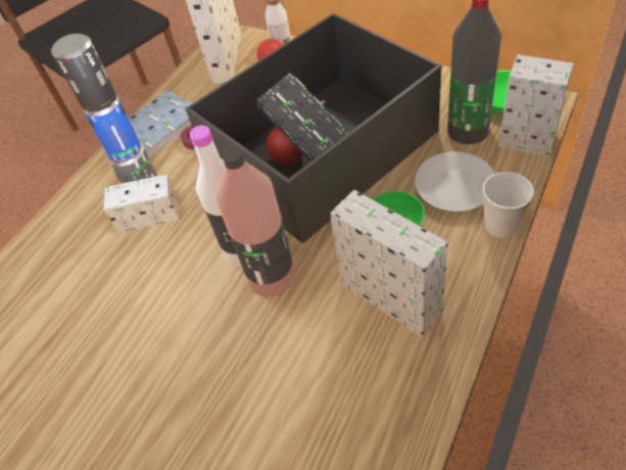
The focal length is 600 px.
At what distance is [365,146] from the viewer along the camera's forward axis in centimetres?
111.2

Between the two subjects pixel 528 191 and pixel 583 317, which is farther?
pixel 583 317

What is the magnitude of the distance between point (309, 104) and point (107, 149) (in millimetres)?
396

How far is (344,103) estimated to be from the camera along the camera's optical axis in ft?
4.49

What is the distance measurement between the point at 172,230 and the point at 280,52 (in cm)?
42.7

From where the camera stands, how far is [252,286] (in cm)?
107.2

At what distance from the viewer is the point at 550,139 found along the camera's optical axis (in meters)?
1.16

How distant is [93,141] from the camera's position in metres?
2.59

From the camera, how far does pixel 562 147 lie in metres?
1.84

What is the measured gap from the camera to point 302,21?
1947 mm

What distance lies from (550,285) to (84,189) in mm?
975

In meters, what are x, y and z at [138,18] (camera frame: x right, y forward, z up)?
(-0.653, 2.279, 0.809)

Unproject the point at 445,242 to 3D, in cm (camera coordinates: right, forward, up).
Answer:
(19.0, 85.6, -1.1)

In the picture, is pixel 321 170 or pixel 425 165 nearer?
pixel 321 170

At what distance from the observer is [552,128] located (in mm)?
1138

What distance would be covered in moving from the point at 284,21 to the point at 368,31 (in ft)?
0.96
